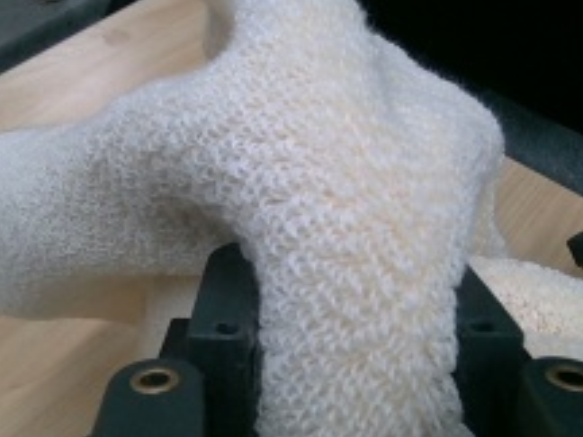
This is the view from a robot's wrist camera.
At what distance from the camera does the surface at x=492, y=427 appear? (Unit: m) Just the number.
0.080

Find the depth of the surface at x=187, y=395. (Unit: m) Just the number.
0.068

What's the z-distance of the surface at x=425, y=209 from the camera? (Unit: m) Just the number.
0.087

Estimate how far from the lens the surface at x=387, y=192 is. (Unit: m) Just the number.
0.086

